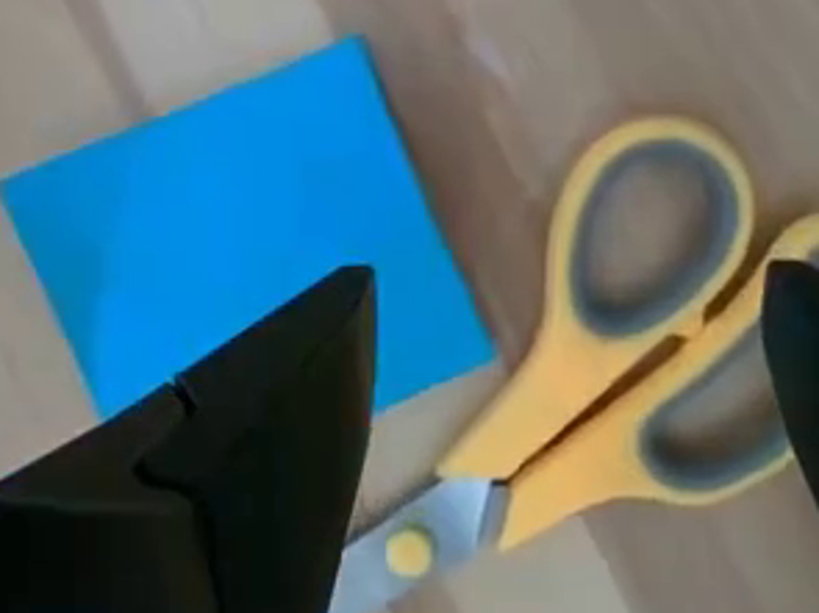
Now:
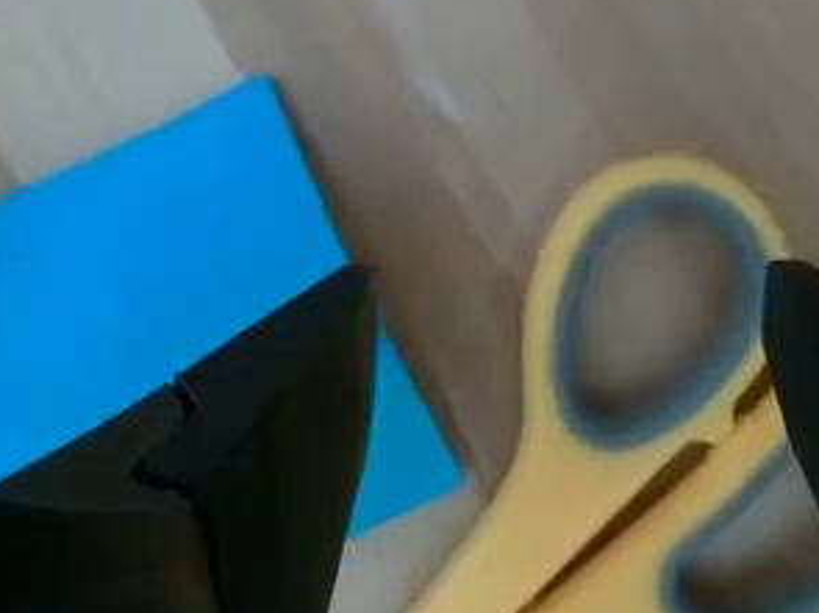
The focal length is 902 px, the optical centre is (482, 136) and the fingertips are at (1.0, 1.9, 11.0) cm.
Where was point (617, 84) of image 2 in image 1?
[630, 55]
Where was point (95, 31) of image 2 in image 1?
out of view
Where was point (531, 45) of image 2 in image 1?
[566, 21]
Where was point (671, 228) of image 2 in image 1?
[665, 171]
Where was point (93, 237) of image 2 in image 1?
[219, 156]
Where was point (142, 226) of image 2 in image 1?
[258, 150]
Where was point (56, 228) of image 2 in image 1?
[191, 148]
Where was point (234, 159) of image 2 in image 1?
[327, 105]
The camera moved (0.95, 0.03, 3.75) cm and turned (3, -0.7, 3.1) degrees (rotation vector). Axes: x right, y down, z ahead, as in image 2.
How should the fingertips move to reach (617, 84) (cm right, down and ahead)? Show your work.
Same point in image 1: (630, 55)
Lens distortion: small
With the camera's turn undone = (630, 55) rotated by (-3, 0.7, -3.1) degrees = (637, 94)
Disparity in x = 637 − 617 = 20 px
Pixels from centre = 637 − 482 = 155 px
Depth = (focal length × move right − pixels from centre × move ahead) ÷ disparity = (902 × 0.95 − 155 × 3.75) ÷ 20 = (856.9 − 581.25) ÷ 20 = 275.65 ÷ 20 = 13.8 cm
Right of the camera = (x − centre x) × depth ÷ focal length = (617 − 482) × 13.8 ÷ 902 = 2.1 cm
Down from the camera = (y − centre y) × depth ÷ focal length = (84 − 136) × 13.8 ÷ 902 = -0.8 cm
From the fingertips = (right, down, depth) − fingertips = (2.1, -0.8, 13.8) − (1.0, 1.9, 11.0) = (1.1, -2.7, 2.8) cm
Is that point where the fingertips would close? no
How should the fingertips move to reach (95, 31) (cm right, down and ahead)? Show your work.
Same point in image 1: out of view, so can't triangulate
Depth by eye ≈ 13.8 cm
Right of the camera = (x − centre x) × depth ÷ focal length = (95 − 482) × 13.8 ÷ 902 = -5.9 cm
Down from the camera = (y − centre y) × depth ÷ focal length = (31 − 136) × 13.8 ÷ 902 = -1.6 cm
From the fingertips = (right, down, depth) − fingertips = (-5.9, -1.6, 13.8) − (1.0, 1.9, 11.0) = (-6.9, -3.5, 2.8) cm
Is that point where the fingertips would close? no
